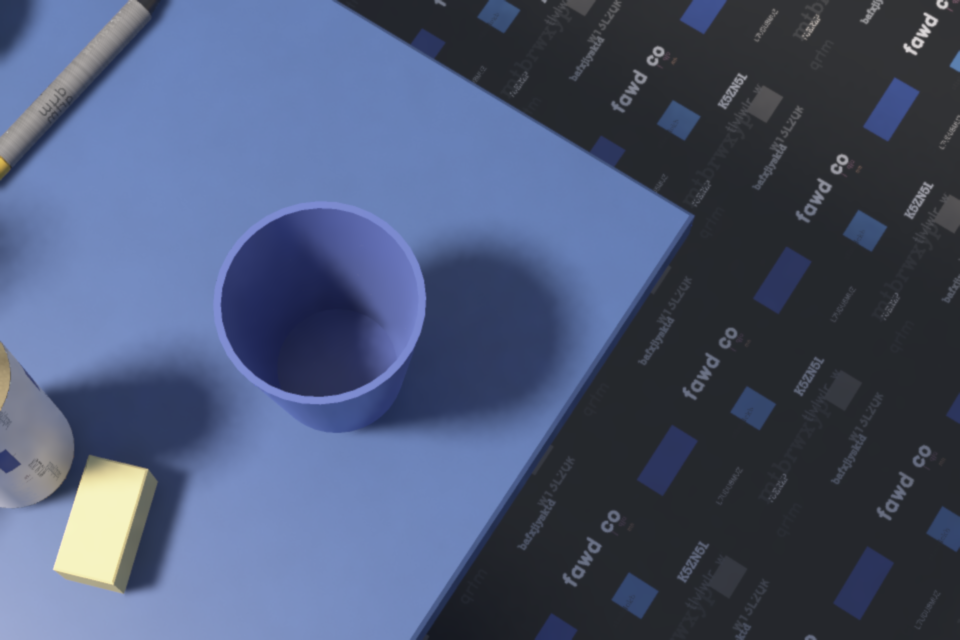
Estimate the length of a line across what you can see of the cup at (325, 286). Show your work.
Real size ≈ 8.9 cm
Opposite edges: (282, 407), (354, 206)
Size in pixels = √((354 − 282)² + (407 − 206)²) = 214 px
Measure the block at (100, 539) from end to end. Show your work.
Real size ≈ 5.5 cm
Opposite edges: (87, 584), (124, 464)
Size in pixels = √((124 − 87)² + (584 − 464)²) = 126 px
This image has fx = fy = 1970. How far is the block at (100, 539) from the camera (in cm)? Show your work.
Depth = focal length × real size ÷ size in pixels = 1970 × 5.5 ÷ 126 = 86.0 cm
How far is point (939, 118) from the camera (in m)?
1.769
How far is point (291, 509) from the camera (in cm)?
89.0
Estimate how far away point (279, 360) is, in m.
0.906
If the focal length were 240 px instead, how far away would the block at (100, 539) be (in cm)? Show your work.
Depth = focal length × real size ÷ size in pixels = 240 × 5.5 ÷ 126 = 10.5 cm
